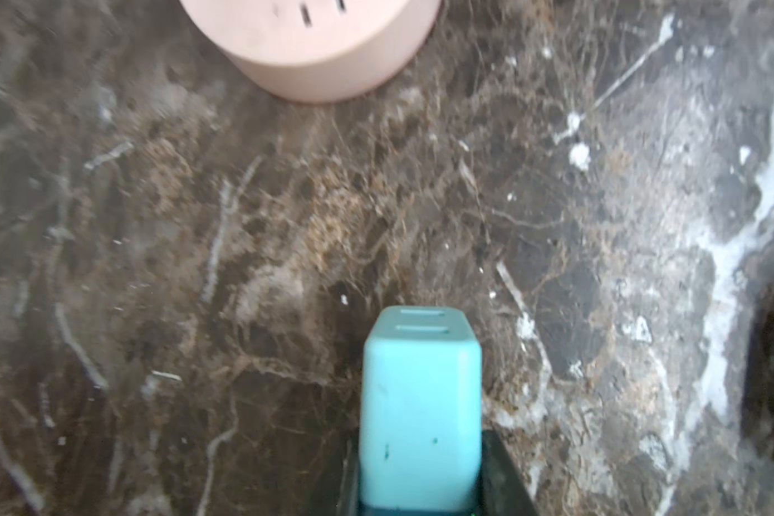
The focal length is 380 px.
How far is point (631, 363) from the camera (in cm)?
13.5
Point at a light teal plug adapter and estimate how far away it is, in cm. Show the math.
Location: (422, 374)
Edge pixels: (360, 434), (480, 435)
Size in the image = √((480 - 360)² + (435 - 434)²) = 120 px
Real size ≈ 2.6 cm
Distance = focal length × real size / size in the image = 380 × 2.6 / 120 = 8.2 cm
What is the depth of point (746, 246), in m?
0.134
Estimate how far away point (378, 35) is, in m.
0.128
